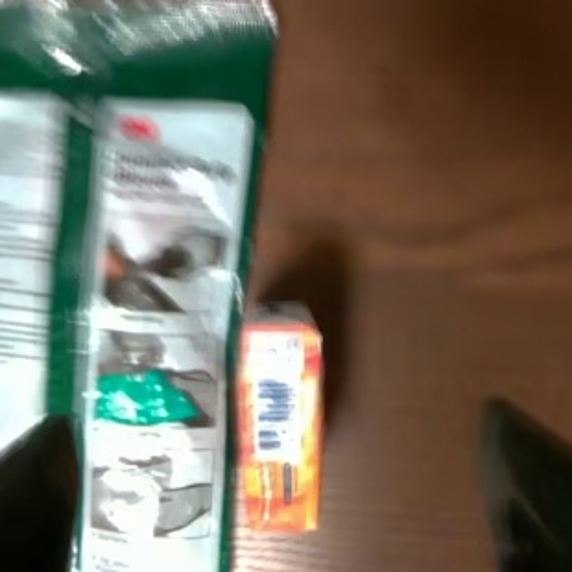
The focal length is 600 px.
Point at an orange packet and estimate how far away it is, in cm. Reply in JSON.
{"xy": [279, 386], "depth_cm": 20.7}
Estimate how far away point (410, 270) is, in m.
0.254
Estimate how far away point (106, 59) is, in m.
0.257
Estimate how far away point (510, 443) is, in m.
0.081
